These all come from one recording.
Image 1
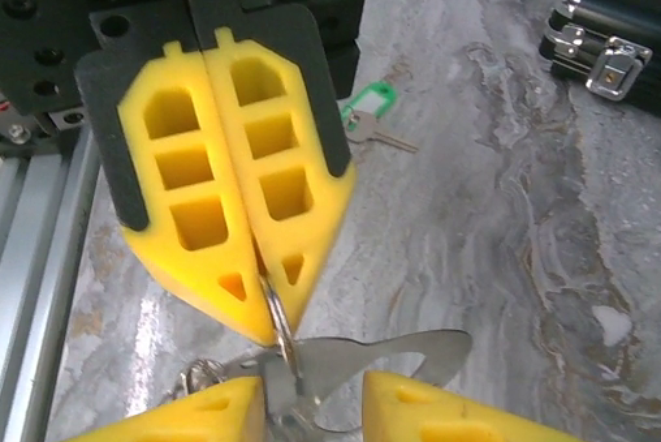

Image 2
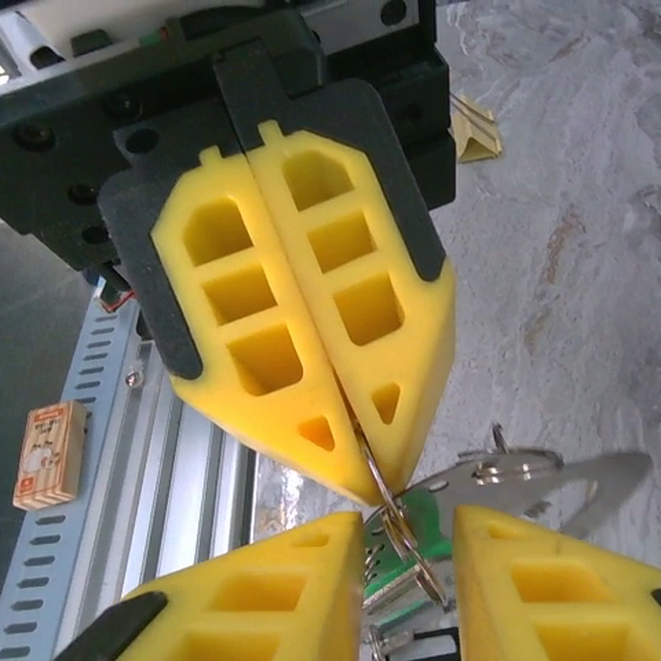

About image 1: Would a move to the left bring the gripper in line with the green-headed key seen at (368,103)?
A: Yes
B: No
B

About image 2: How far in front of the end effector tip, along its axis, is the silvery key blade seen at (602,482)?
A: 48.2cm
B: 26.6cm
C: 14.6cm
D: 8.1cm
C

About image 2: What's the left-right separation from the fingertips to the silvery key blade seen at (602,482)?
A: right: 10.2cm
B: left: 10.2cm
A

